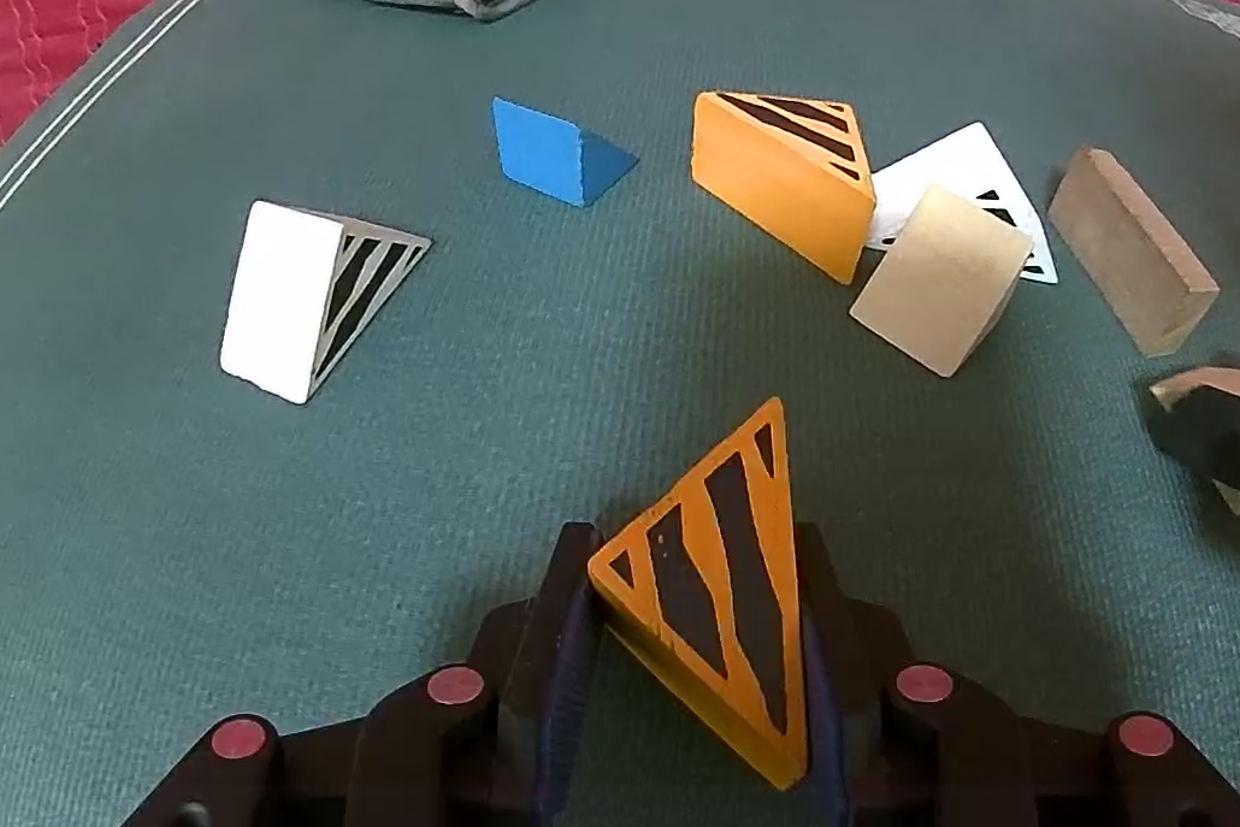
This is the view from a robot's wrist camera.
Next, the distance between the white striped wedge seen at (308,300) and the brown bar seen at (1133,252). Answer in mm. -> 201 mm
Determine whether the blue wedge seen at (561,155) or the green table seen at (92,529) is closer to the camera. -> the green table
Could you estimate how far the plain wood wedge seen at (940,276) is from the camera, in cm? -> 16.4 cm
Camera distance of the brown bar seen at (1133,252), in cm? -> 17.1 cm
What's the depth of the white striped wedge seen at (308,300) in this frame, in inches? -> 5.6 in
